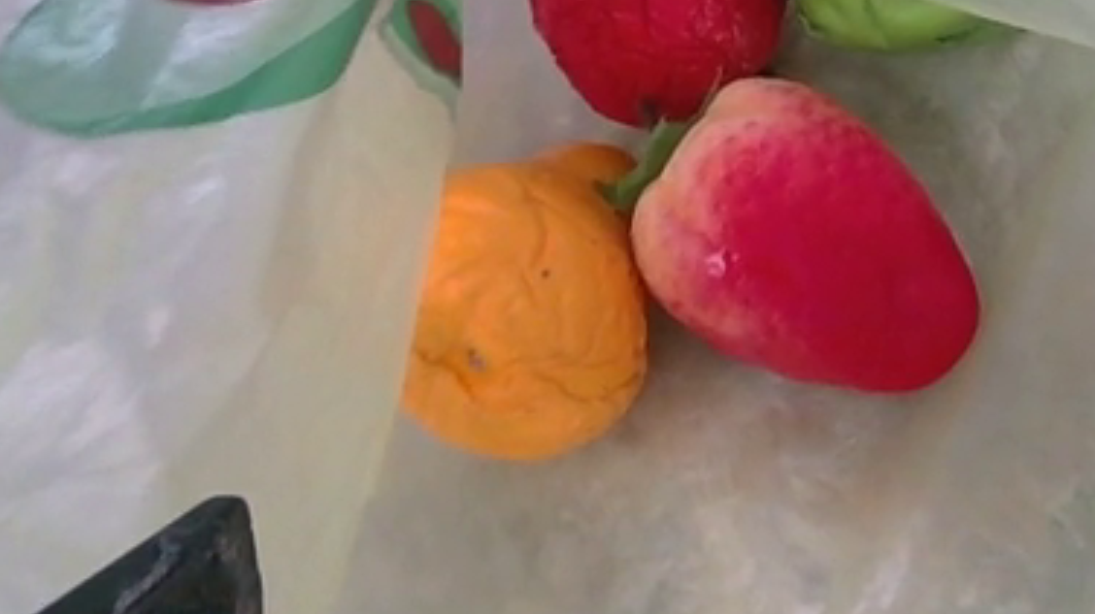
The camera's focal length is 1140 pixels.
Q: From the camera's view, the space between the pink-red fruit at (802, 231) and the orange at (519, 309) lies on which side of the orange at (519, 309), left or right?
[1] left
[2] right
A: 2
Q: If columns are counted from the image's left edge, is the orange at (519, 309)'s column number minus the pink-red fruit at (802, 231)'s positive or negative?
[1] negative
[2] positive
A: 1
